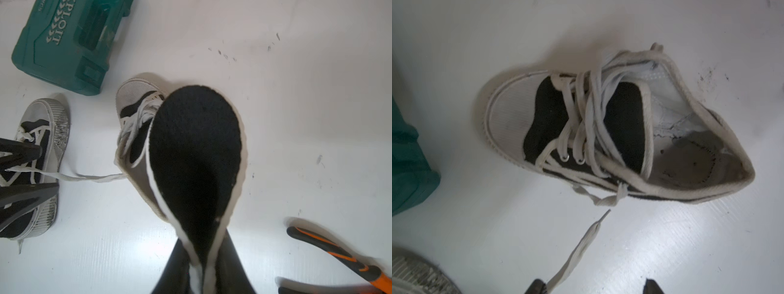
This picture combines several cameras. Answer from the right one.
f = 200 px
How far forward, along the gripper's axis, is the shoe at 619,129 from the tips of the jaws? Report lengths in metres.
approximately 0.078 metres
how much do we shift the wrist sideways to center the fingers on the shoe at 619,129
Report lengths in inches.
right: 0.7 inches
